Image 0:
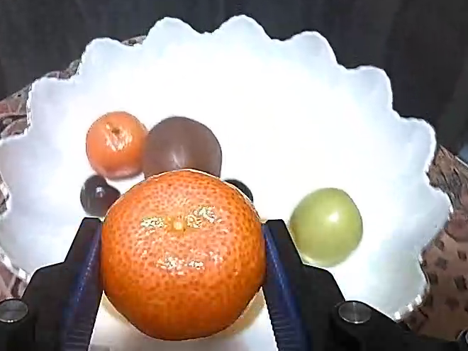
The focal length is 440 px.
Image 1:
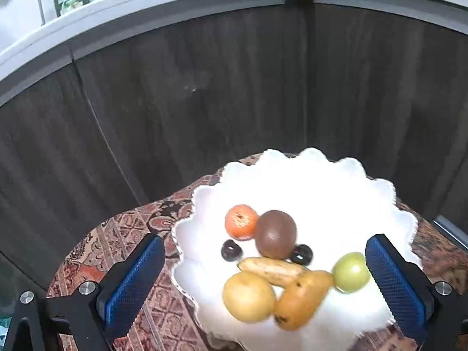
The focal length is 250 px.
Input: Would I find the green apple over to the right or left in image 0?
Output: right
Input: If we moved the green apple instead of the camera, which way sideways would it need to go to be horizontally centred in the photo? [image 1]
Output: left
